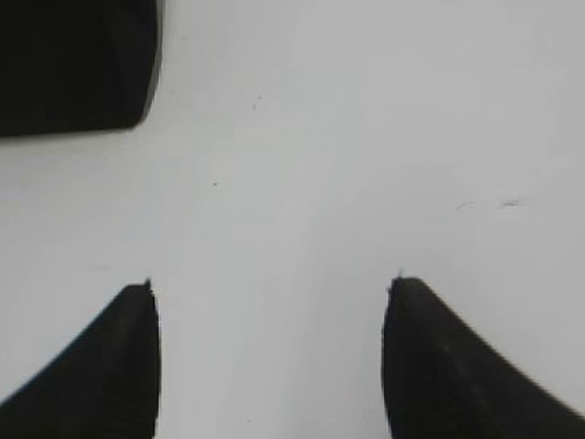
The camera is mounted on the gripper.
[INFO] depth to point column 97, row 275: 14.8 inches.
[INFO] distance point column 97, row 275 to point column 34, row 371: 2.3 inches.
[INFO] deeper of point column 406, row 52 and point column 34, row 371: Point column 406, row 52.
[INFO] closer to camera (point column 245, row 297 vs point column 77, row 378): Point column 77, row 378.
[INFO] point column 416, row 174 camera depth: 15.9 inches.
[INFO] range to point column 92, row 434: 3.1 inches.
